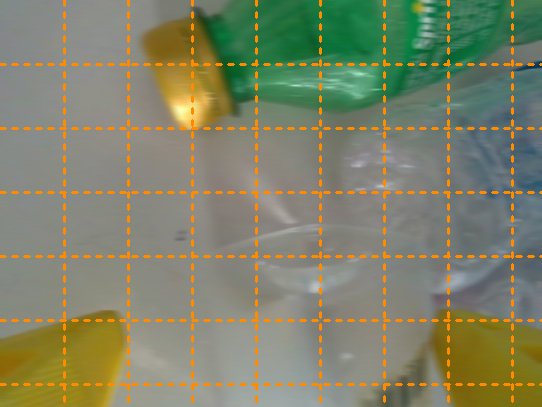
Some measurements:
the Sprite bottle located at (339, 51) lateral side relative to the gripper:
right
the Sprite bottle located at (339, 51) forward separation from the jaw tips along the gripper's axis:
3 cm
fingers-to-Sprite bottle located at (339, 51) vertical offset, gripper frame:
7 cm up
